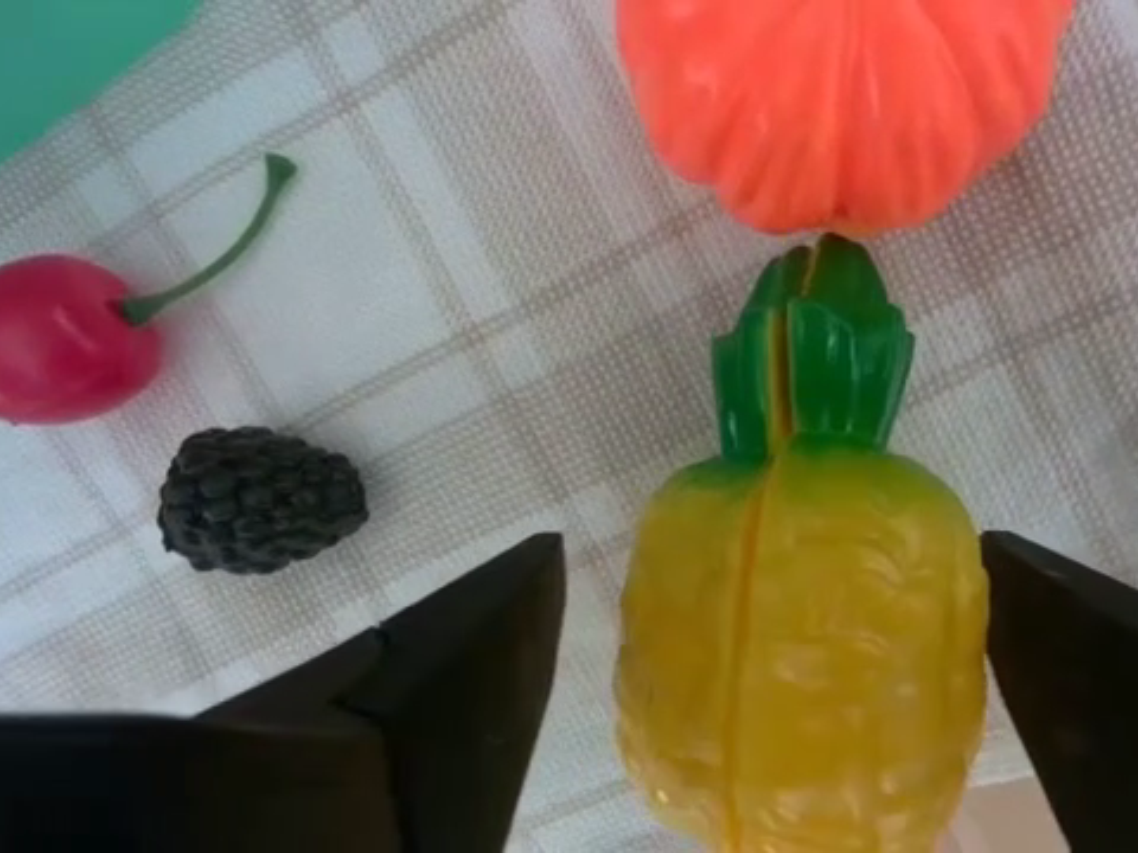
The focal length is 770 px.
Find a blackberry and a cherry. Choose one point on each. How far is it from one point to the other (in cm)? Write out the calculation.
Blackberry: pixel (264, 496), depth ≈ 10.9 cm
Cherry: pixel (39, 344), depth ≈ 10.4 cm
Gap across the image ≈ 3.6 cm
Depth gap = 10.9 - 10.4 = 0.5 cm
Distance = sqrt(gap across the image^2 + depth gap^2) = sqrt(3.6^2 + 0.5^2) = 3.6 cm
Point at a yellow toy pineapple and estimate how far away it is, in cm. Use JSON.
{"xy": [797, 640], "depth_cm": 8.0}
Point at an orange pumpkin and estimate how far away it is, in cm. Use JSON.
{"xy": [833, 95], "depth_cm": 7.4}
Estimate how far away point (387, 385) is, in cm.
12.1
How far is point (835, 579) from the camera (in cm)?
8.1
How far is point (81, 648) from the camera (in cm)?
13.3
